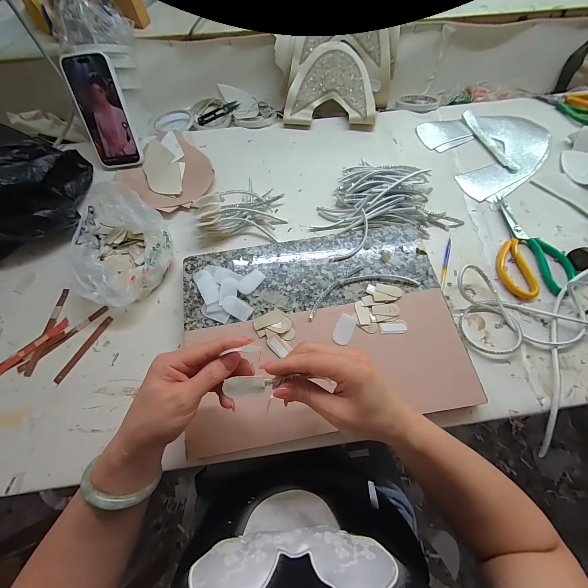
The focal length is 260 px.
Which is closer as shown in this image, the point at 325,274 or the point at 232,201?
the point at 325,274

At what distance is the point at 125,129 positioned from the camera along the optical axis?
482mm

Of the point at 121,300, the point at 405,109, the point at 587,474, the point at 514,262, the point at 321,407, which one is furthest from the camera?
the point at 587,474

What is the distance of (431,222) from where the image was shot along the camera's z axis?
1.497 feet

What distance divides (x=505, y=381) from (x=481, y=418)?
66 millimetres

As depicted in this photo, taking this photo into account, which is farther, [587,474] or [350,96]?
[587,474]

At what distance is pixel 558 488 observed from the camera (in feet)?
2.972

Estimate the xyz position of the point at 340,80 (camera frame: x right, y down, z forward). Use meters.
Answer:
(0.093, -0.433, 0.531)

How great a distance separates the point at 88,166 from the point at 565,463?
1667mm

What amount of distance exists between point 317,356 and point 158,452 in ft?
0.619

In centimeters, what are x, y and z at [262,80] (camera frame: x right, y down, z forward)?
(-6.9, -46.8, 57.3)

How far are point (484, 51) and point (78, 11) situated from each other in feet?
2.573

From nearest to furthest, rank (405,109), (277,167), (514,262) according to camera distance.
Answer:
(514,262), (277,167), (405,109)

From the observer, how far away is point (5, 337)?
397mm

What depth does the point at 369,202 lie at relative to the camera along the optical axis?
0.442m

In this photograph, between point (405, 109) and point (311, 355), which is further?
point (405, 109)

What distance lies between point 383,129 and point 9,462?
809 mm

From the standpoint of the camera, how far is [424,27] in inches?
20.97

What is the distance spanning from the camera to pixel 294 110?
535 millimetres

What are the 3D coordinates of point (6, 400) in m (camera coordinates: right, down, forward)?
(-0.398, 0.148, 0.363)

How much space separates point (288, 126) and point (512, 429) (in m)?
1.263

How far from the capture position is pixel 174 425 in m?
0.228

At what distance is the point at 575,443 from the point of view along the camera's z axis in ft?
3.200
